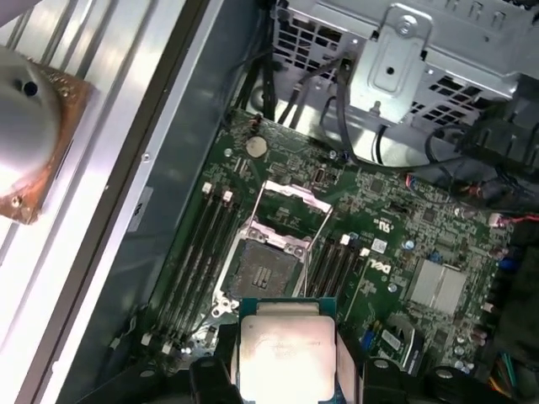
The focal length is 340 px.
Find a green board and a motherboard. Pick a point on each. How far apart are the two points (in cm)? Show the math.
Green board: at (376, 210), depth ≈ 32.4 cm
Motherboard: at (285, 219), depth ≈ 32.1 cm
Gap across the image ≈ 9.0 cm
Depth gap = 32.4 - 32.1 = 0.3 cm
Total distance = sqrt(gap across the image^2 + depth gap^2) = sqrt(9.0^2 + 0.3^2) = 9.0 cm
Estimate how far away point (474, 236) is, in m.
0.325
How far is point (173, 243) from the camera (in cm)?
31.8
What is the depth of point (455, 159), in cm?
30.9
